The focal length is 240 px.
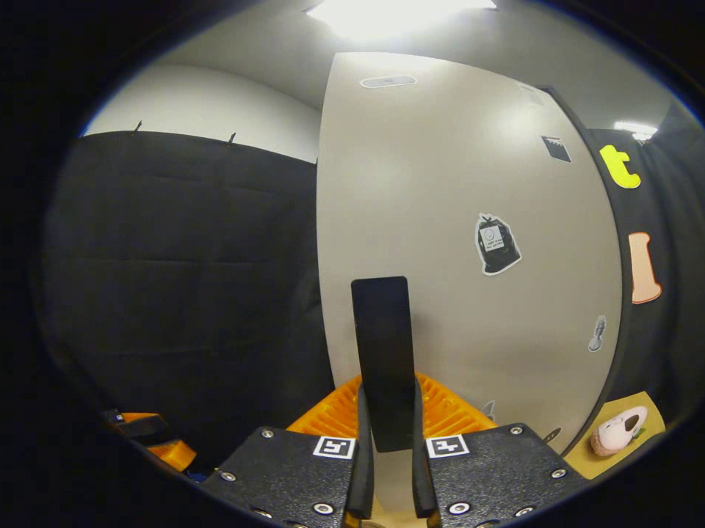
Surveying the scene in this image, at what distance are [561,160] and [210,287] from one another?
719 millimetres

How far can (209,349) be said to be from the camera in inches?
20.04

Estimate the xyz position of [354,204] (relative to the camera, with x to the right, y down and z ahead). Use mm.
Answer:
(0, -56, 187)

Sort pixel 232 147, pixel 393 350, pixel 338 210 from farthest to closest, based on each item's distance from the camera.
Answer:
pixel 232 147, pixel 338 210, pixel 393 350

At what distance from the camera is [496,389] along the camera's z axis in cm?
13.4

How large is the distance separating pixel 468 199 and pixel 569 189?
101 millimetres

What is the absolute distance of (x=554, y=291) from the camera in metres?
0.13

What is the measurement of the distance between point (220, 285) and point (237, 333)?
153 millimetres

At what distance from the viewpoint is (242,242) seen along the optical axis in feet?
1.97

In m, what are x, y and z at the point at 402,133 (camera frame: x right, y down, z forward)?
(0.041, -0.138, 0.183)

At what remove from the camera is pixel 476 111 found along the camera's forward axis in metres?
0.16

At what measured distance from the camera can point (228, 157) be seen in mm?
557

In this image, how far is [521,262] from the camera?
144mm

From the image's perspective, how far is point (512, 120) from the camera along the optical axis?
0.15 m

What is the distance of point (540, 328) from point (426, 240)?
124 millimetres

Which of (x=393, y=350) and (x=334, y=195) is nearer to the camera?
(x=393, y=350)

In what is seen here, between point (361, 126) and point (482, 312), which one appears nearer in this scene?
point (482, 312)

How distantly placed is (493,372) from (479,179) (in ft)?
0.59

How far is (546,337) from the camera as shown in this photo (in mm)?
129

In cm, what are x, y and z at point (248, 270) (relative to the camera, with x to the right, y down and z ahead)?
(-29.3, 2.0, 61.1)

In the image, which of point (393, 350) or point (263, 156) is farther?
point (263, 156)

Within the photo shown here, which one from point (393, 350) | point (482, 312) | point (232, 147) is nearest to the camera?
point (393, 350)

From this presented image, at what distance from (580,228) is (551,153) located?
0.284ft
